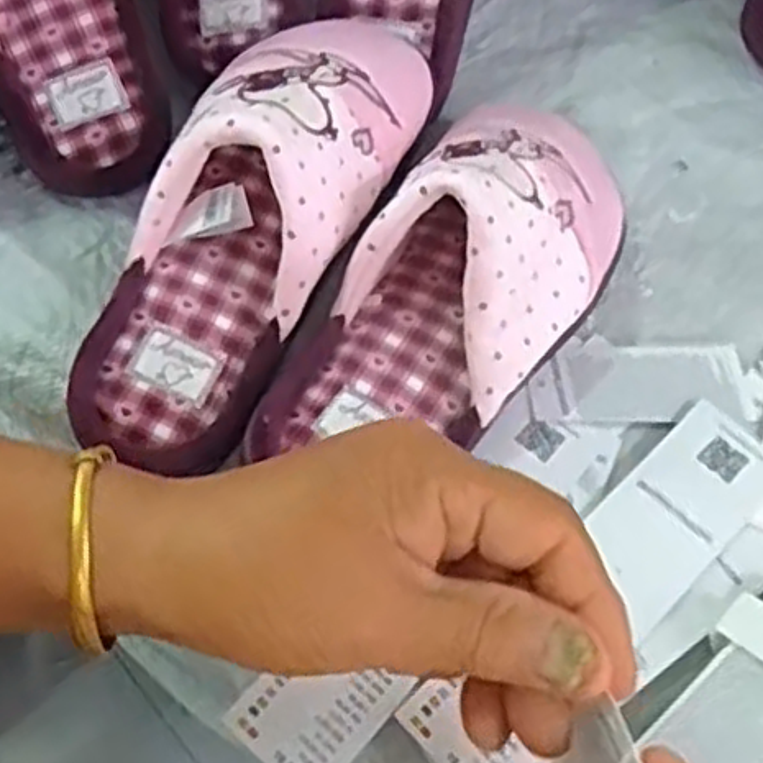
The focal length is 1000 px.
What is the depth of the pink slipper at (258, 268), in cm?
42.9
